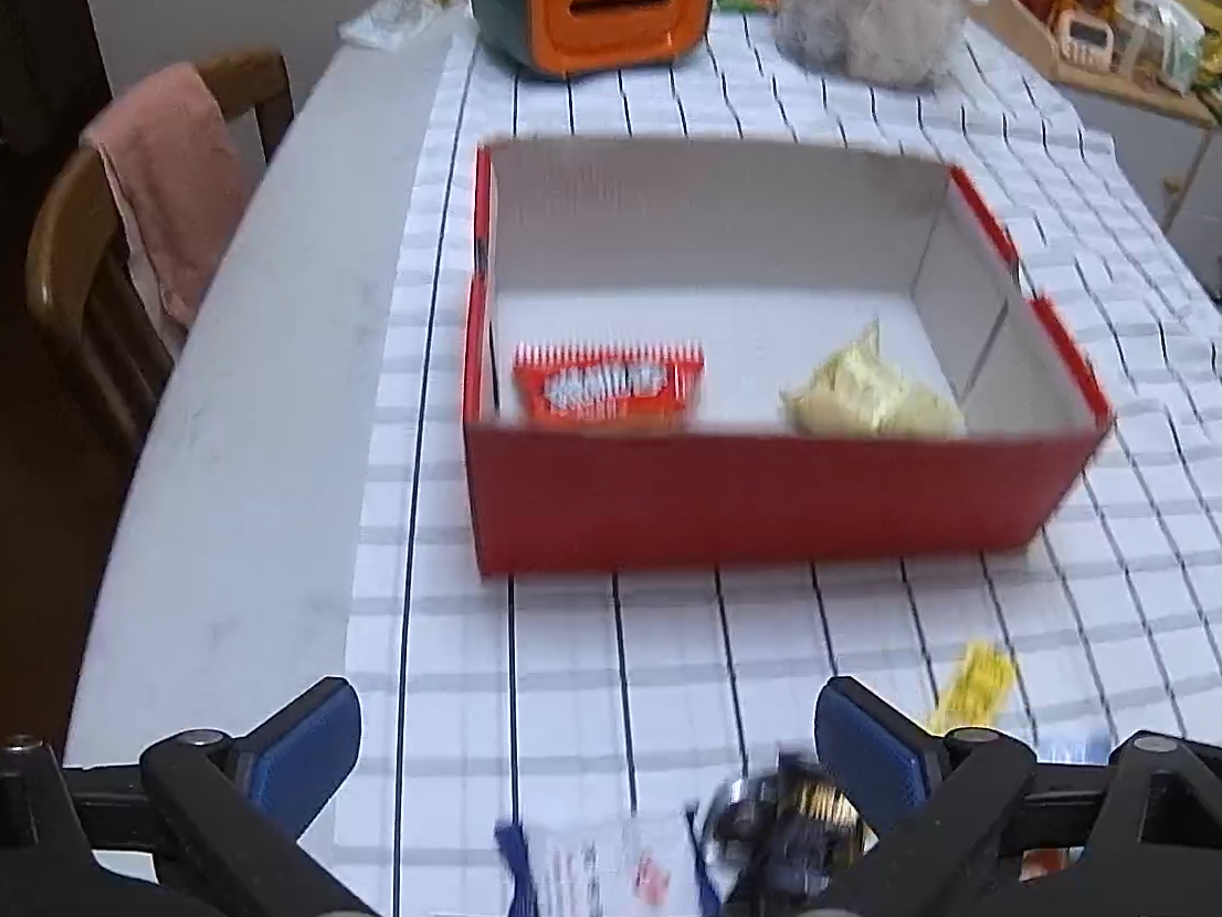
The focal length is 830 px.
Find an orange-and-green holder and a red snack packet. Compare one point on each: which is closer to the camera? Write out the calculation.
Orange-and-green holder: pixel (598, 6), depth ≈ 63.7 cm
Red snack packet: pixel (609, 386), depth ≈ 41.3 cm
Comparison: 41.3 < 63.7
Answer: red snack packet
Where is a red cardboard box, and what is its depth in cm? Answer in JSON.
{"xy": [765, 496], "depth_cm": 33.3}
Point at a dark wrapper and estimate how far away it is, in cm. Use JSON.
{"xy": [780, 828], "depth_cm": 28.6}
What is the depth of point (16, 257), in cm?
179.4
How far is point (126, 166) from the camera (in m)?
0.616
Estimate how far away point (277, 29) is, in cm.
100.1
